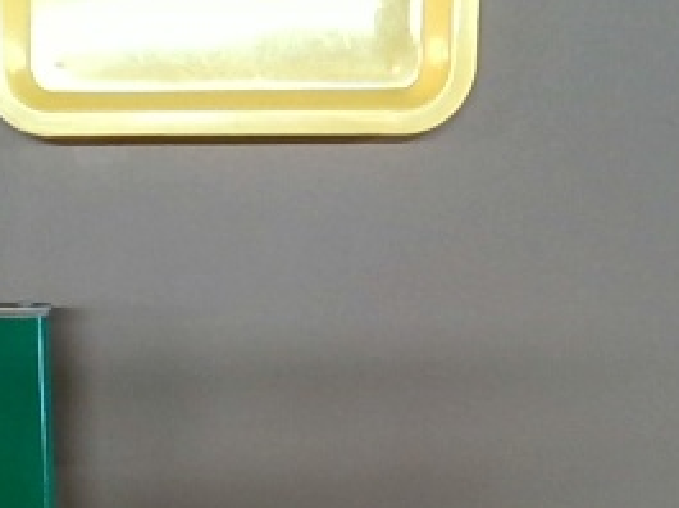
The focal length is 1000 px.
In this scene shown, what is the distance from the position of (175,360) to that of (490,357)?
184 millimetres

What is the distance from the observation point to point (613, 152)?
0.59m

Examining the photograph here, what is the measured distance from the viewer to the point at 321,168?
571 millimetres

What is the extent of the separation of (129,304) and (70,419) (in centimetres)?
7.7

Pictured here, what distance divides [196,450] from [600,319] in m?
0.25

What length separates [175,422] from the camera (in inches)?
22.56

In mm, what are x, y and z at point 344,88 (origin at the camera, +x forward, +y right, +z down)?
(570, 1, -91)

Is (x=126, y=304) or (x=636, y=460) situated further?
(x=636, y=460)

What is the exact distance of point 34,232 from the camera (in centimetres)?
55.4

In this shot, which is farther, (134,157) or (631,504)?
(631,504)

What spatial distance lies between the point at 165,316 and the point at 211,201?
0.234 feet

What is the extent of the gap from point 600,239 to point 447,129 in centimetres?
11.0

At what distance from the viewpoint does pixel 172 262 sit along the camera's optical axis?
56.5 centimetres

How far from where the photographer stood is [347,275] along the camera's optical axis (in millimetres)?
578

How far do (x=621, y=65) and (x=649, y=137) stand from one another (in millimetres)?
43

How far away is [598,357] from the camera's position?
60.0 centimetres

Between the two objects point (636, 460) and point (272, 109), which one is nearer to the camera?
point (272, 109)

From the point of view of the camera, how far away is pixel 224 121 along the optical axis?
54.1cm

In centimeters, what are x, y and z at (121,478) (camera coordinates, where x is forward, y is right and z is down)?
(57.2, -13.0, 13.3)

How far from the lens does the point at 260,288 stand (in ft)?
1.88

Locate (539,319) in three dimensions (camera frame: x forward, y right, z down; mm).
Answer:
(594, 115, 39)
